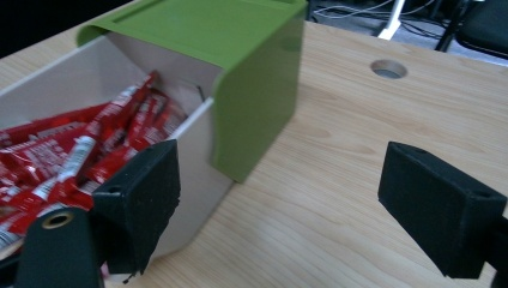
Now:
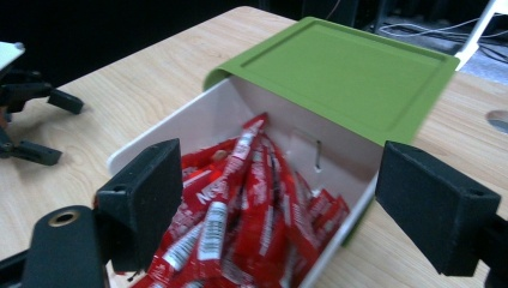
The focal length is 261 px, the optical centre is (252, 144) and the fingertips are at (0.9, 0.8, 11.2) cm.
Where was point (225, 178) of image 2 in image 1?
[98, 119]
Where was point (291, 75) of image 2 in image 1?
[161, 25]
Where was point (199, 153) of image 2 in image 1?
[86, 109]
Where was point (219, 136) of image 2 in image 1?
[111, 96]
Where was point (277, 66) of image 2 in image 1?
[150, 20]
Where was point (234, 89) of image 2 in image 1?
[116, 48]
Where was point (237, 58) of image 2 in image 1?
[110, 15]
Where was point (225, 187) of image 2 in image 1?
[96, 125]
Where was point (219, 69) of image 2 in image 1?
[91, 25]
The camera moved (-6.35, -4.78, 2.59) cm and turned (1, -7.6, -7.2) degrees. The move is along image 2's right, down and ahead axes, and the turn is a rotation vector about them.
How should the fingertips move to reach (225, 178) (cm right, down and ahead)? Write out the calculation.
Match in image 1: (98, 119)
Lens distortion: small
With the camera's turn undone = (98, 119) rotated by (-1, 7.6, 7.2) degrees = (145, 109)
Disparity in x = 145 - 225 = -80 px
Pixels from centre = 145 - 252 = -107 px
Depth = (focal length · move right - pixels from centre · move ahead) / disparity = (261 · (-6.35) - (-107) · 2.59) / (-80) = (-1657.35 - (-277.13)) / (-80) = -1380.22 / (-80) = 17.3 cm
Right of the camera = (x - centre x) · depth / focal length = (225 - 252) · 17.3 / 261 = -1.8 cm
Down from the camera = (y - centre y) · depth / focal length = (178 - 144) · 17.3 / 261 = 2.3 cm
From the fingertips = (right, down, depth) - fingertips = (-1.8, 2.3, 17.3) - (0.9, 0.8, 11.2) = (-2.7, 1.5, 6.1) cm
Would the fingertips close on that exact spot? no
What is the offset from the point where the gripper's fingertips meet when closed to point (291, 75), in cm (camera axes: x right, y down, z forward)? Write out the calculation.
Match in image 1: (161, 25)
Lens distortion: small
With the camera's turn undone = (161, 25) rotated by (-1, 7.6, 7.2) degrees = (213, 26)
Disparity in x = 213 - 291 = -78 px
Pixels from centre = 213 - 252 = -39 px
Depth = (focal length · move right - pixels from centre · move ahead) / disparity = (261 · (-6.35) - (-39) · 2.59) / (-78) = (-1657.35 - (-101.01)) / (-78) = -1556.34 / (-78) = 20.0 cm
Right of the camera = (x - centre x) · depth / focal length = (291 - 252) · 20.0 / 261 = 3.0 cm
Down from the camera = (y - centre y) · depth / focal length = (75 - 144) · 20.0 / 261 = -5.3 cm
From the fingertips = (right, down, depth) - fingertips = (3.0, -5.3, 20.0) - (0.9, 0.8, 11.2) = (2.1, -6.1, 8.8) cm
Would the fingertips close on that exact spot? no
